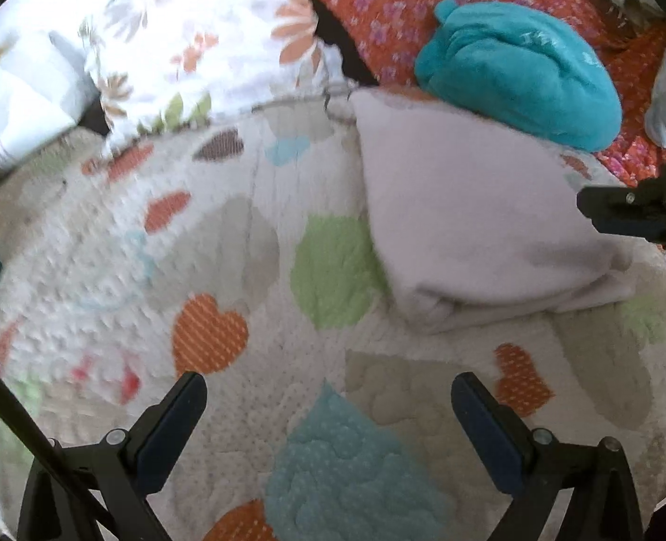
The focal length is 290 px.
Prompt: How far does the camera sit from the point at (517, 72)? No need to be exact.
Response: The point at (517, 72) sits about 0.26 m away.

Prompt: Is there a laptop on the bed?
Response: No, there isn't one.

Prompt: What's the z-distance of the spot at pixel (425, 163) from the camera? No need to be exact.
Response: That's 0.18 m.

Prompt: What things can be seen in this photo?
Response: A patterned quilt, a folded pale pink cloth, a rolled teal cloth, a white patterned pillow, red patterned fabric and black gripper parts are in view.

Prompt: What depth would a depth sensor at the camera report for the spot at pixel (167, 442)? No need to be exact.
Response: I'd say 0.07 m.

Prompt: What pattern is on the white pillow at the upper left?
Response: It has a pattern of flowers and leaves.

